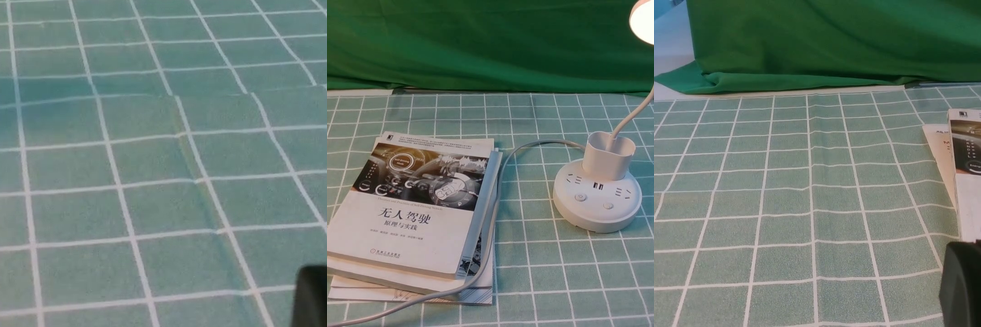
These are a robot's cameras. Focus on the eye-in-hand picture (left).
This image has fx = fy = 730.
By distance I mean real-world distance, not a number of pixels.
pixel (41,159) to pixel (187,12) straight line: 20.9 centimeters
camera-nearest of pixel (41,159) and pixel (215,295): pixel (215,295)
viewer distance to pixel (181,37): 52.1 centimeters
